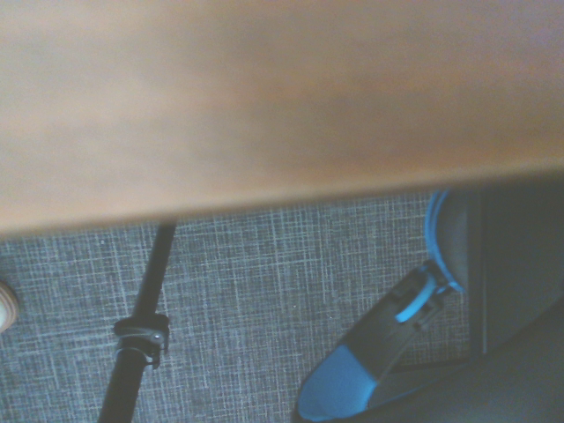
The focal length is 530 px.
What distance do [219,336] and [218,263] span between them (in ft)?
0.410

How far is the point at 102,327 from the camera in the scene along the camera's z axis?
0.873 meters

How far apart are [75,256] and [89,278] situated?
0.041m

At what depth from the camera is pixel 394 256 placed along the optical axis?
33.85 inches

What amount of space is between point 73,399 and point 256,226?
16.94 inches

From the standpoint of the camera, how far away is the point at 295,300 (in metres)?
0.865

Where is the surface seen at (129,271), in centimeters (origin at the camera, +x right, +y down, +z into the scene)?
(-24.4, 10.3, 85.4)

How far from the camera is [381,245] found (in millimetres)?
854

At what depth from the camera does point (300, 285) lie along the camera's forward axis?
85.9 centimetres

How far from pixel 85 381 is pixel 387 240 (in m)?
0.548

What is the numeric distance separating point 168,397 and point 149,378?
0.153 feet

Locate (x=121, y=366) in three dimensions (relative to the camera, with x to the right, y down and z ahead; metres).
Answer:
(-0.135, 0.133, 0.448)

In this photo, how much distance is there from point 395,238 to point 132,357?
0.508 m

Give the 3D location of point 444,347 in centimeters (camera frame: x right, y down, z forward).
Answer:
(27.3, 23.9, 91.1)

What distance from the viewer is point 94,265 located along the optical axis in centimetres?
84.8

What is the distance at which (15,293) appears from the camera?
0.849 metres

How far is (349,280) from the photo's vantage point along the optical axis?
0.862 meters

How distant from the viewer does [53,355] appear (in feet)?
2.883
